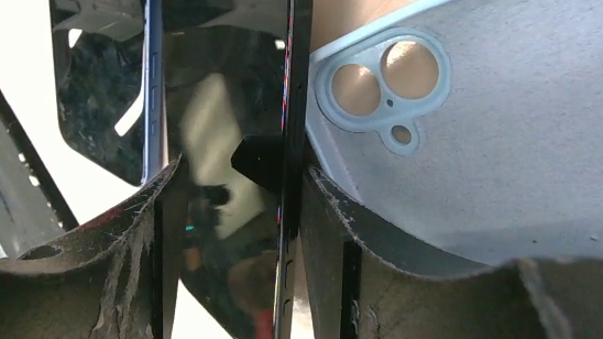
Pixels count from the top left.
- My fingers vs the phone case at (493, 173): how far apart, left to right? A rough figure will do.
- 0.07 m right
